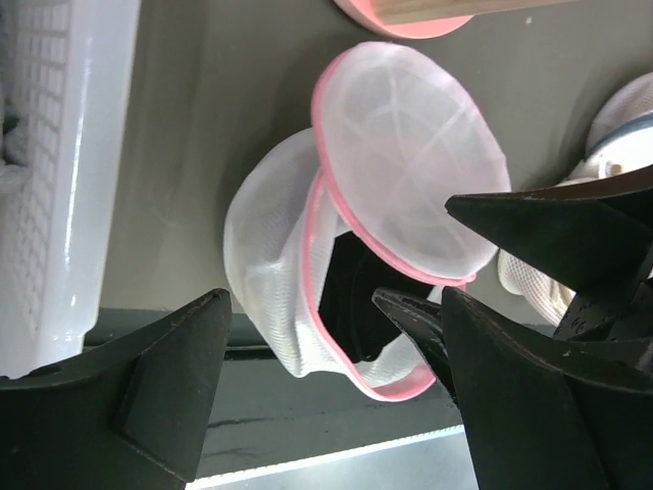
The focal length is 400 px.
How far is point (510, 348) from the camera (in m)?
0.09
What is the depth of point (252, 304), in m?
0.23
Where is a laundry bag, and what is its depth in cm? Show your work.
Location: (400, 140)
Endpoints: (257, 166), (476, 271)
Size in pixels = √((476 − 257)² + (271 − 166)²) = 243 px
Physical size ≈ 14.7 cm
Depth = focal length × physical size / size in pixels = 400 × 14.7 / 243 = 24.2 cm
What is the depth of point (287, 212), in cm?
21.7
